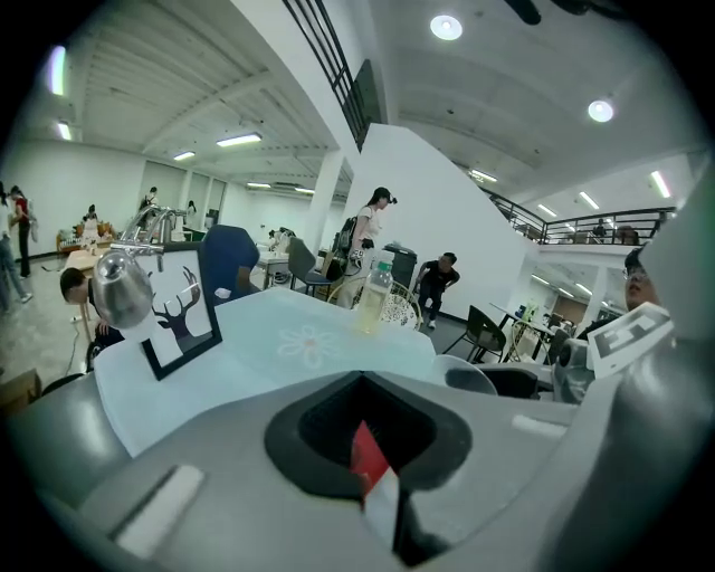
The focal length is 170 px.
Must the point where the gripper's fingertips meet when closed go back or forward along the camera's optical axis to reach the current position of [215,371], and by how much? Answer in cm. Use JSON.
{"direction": "forward", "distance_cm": 10.2}

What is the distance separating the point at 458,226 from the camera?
9.126ft

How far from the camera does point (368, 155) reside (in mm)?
2807

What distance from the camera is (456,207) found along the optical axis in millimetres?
2717

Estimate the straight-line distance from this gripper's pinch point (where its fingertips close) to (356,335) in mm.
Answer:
361

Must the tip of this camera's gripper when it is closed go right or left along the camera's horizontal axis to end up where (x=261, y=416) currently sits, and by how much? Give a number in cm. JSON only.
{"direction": "left", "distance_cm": 4.3}

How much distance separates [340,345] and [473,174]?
643.6 cm

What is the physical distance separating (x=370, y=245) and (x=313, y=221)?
1.265 m

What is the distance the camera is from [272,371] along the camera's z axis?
26.2 cm

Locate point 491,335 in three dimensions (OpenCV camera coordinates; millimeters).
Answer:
(1263, 462, 1349)

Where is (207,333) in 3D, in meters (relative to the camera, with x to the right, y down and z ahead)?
(-0.286, 0.086, 0.248)

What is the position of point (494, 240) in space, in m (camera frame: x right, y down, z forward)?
(2.636, -0.921, 2.724)

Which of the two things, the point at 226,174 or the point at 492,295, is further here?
the point at 226,174

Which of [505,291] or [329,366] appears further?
[505,291]

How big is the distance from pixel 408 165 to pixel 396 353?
11.339 feet

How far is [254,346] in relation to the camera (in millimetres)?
303

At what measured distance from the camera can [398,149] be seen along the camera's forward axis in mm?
2664

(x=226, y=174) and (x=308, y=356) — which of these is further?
(x=226, y=174)

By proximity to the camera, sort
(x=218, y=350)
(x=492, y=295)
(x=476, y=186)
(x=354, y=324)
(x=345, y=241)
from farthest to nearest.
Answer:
(x=492, y=295)
(x=476, y=186)
(x=345, y=241)
(x=354, y=324)
(x=218, y=350)

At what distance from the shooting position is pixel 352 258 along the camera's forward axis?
1.756m

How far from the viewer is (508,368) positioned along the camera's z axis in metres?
0.136

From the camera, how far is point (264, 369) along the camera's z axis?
26.0 cm

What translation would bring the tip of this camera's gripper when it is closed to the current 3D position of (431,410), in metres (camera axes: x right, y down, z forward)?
(0.020, -0.006, -0.056)

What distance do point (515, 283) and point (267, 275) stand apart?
4.447 metres

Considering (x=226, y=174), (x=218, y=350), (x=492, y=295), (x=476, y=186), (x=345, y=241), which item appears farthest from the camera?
(x=226, y=174)

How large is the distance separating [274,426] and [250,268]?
126.1 centimetres

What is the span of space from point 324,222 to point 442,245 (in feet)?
7.068
